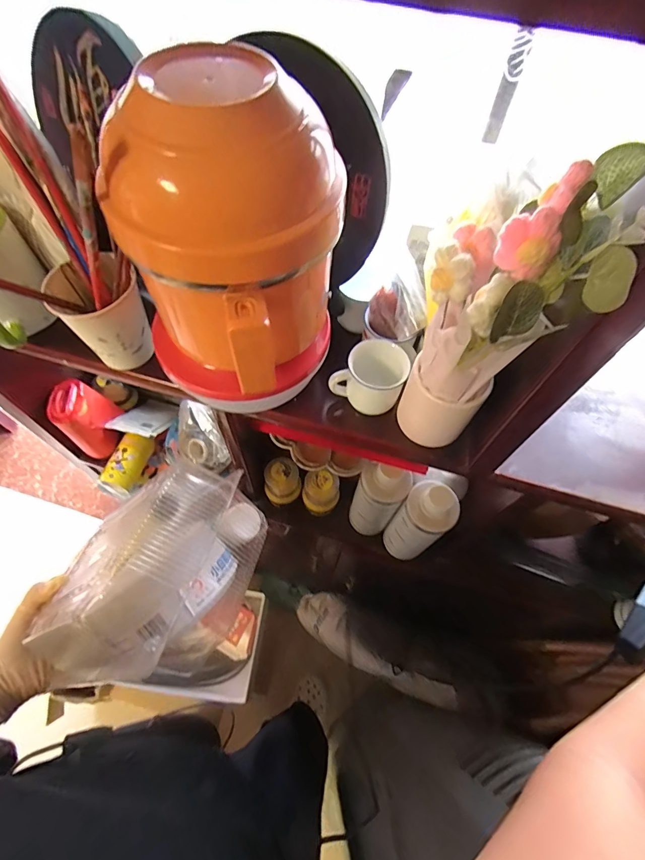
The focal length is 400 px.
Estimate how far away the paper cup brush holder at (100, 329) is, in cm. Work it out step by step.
Edges: (101, 253), (134, 370)
True size: about 11.3 cm
Size in the image = sqrt((134 - 101)^2 + (370 - 253)^2) = 122 px
Distance = focal length * true size / size in the image = 400 * 11.3 / 122 = 37.0 cm
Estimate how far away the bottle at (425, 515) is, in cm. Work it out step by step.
Edges: (446, 484), (396, 559)
True size: about 11.7 cm
Size in the image = sqrt((446 - 396)^2 + (559 - 484)^2) = 90 px
Distance = focal length * true size / size in the image = 400 * 11.7 / 90 = 52.0 cm
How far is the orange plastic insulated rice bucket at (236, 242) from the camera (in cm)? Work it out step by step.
Edges: (243, 46), (243, 401)
True size: about 23.8 cm
Size in the image = 401 - 46 = 355 px
Distance = focal length * true size / size in the image = 400 * 23.8 / 355 = 26.8 cm
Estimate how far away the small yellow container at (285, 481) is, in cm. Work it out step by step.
Edges: (282, 456), (282, 506)
True size: about 7.4 cm
Size in the image = 506 - 456 = 50 px
Distance = focal length * true size / size in the image = 400 * 7.4 / 50 = 59.2 cm
